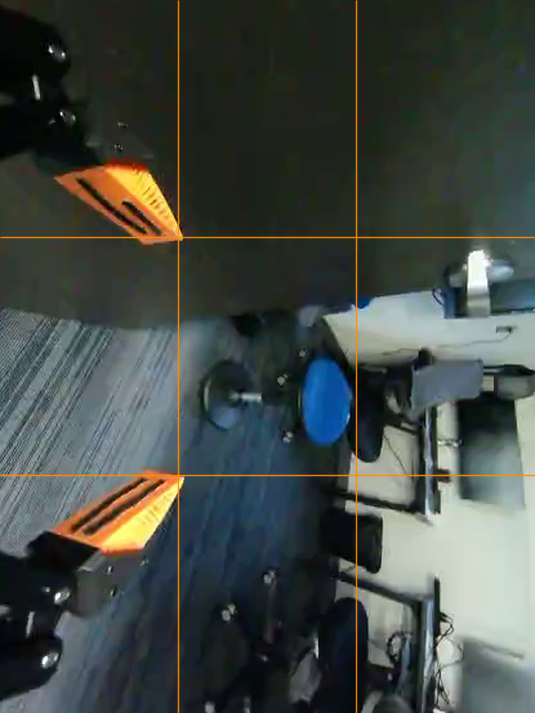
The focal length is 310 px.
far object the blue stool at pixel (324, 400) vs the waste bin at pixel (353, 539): The waste bin.
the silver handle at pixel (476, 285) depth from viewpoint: 46 cm.
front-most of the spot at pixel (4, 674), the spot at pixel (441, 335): The spot at pixel (4, 674).
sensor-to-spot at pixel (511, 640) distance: 193 cm.
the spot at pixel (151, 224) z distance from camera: 16 cm.
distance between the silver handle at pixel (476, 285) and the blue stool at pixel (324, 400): 74 cm.
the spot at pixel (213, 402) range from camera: 133 cm.
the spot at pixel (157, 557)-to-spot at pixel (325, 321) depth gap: 145 cm.
